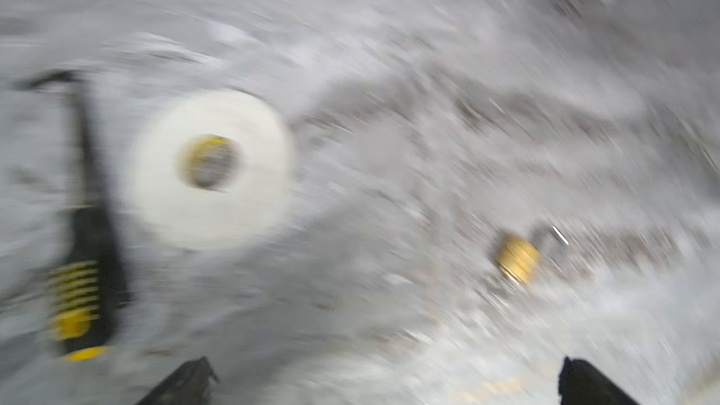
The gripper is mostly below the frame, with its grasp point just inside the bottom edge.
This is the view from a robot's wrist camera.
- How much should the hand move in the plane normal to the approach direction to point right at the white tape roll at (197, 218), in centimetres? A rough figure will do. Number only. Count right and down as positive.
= -13, 5
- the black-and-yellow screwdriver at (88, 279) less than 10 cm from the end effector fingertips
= No.
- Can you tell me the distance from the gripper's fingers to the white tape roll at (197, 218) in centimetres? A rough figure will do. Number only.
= 21
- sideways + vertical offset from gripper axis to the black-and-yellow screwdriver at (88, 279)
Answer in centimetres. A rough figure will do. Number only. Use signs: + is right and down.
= -18, 7
